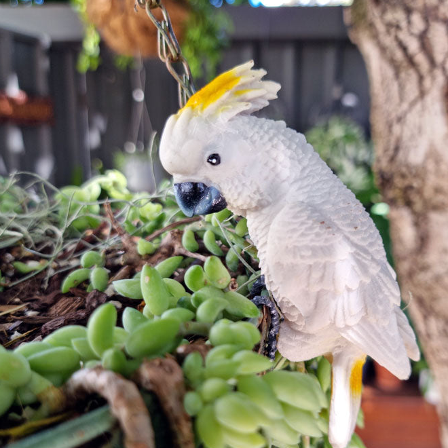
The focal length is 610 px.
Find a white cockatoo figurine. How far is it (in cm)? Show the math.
Position in the image: (292, 232)
Edge pixels: (203, 88), (398, 376)
Size in the image = √((398 - 203)² + (376 - 88)²) = 348 px
Real size ≈ 12.6 cm
Depth = focal length · real size / size in the image = 610 · 12.6 / 348 = 22.1 cm
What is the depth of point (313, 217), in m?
0.211
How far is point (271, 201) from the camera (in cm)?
22.4
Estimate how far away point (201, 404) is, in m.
0.158
